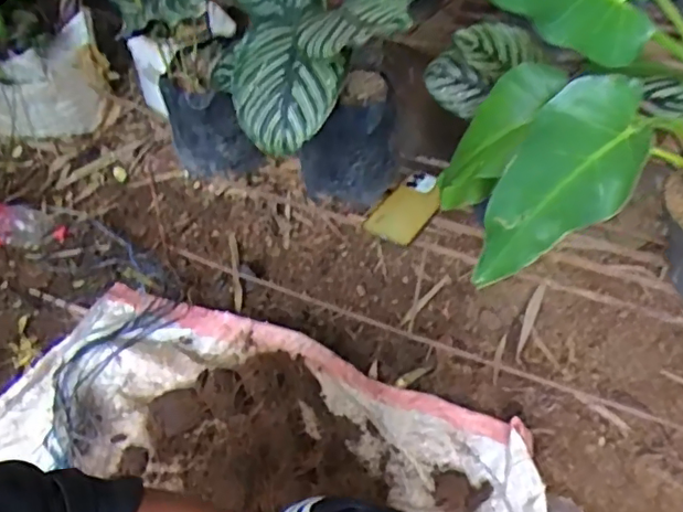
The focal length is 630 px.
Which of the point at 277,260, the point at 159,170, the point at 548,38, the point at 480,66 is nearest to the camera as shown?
the point at 548,38

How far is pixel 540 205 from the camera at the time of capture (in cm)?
53.2

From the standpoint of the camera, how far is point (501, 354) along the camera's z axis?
3.691 feet

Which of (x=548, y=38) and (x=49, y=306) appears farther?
(x=49, y=306)

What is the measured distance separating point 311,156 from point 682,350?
30.19 inches

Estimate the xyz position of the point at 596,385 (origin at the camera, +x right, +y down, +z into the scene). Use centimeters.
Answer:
(44.0, 22.4, 110.9)

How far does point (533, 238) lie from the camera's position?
20.52 inches

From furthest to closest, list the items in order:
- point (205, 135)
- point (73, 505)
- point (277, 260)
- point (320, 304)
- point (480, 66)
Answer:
point (277, 260)
point (320, 304)
point (205, 135)
point (480, 66)
point (73, 505)

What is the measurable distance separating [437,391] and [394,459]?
0.552 feet

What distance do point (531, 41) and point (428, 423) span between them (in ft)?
1.874

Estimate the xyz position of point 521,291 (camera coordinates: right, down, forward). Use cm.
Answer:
(35.1, 7.0, 124.9)

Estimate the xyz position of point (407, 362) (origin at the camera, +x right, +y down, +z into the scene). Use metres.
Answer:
(0.113, 0.182, 1.083)

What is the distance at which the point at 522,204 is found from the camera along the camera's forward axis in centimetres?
52.8

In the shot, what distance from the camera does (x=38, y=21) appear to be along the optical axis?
5.190 ft

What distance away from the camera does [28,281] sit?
46.92 inches

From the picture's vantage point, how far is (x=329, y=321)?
3.859 feet

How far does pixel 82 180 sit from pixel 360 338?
2.530 ft

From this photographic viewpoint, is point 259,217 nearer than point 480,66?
No

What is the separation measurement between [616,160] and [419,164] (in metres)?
0.621

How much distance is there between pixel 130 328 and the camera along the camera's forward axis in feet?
3.552

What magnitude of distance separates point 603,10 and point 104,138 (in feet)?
4.673

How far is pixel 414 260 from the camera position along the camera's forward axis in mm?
1331

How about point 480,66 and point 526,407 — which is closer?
point 480,66
